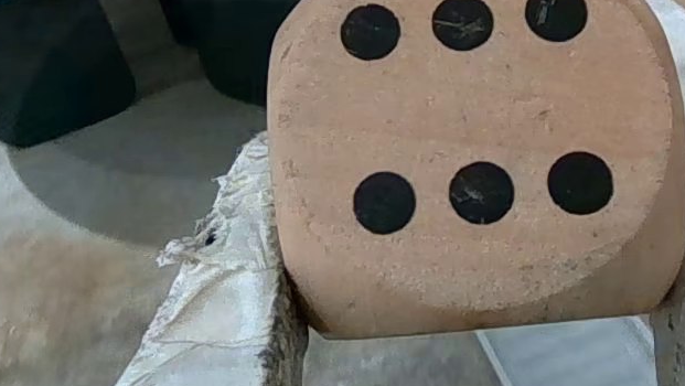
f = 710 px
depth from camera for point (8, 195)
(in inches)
Roughly 46.8 inches.

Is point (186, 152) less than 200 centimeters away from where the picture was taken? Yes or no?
yes

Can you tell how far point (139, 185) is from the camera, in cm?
The depth is 114.6 centimeters.

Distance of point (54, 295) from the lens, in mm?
1012 millimeters from the camera.

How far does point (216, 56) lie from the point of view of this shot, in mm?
It's roughly 1206 millimeters from the lens.

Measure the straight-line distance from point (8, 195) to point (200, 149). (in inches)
That's roughly 12.2 inches.

